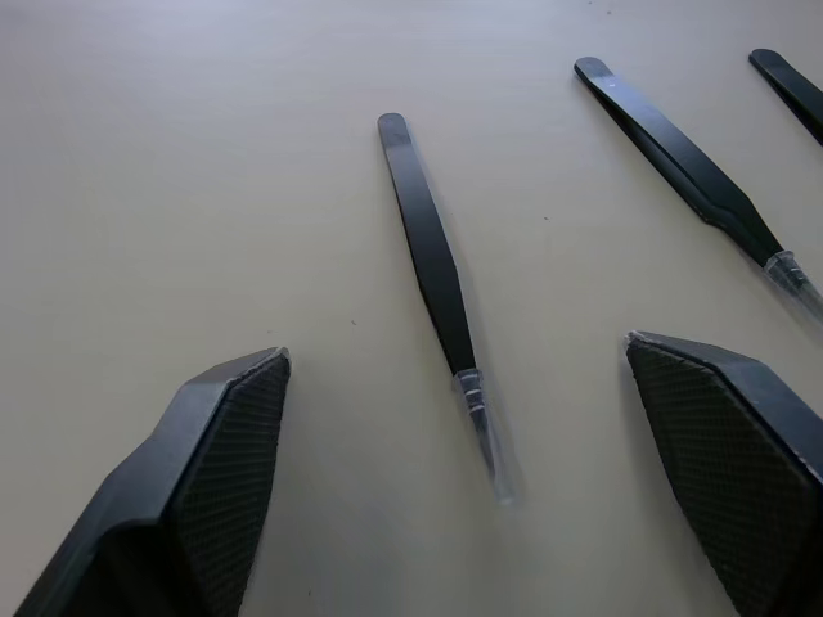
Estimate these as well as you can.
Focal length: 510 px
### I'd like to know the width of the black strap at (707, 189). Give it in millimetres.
That'd be about 12mm.

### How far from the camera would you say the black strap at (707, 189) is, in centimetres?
Maybe 12.6cm.

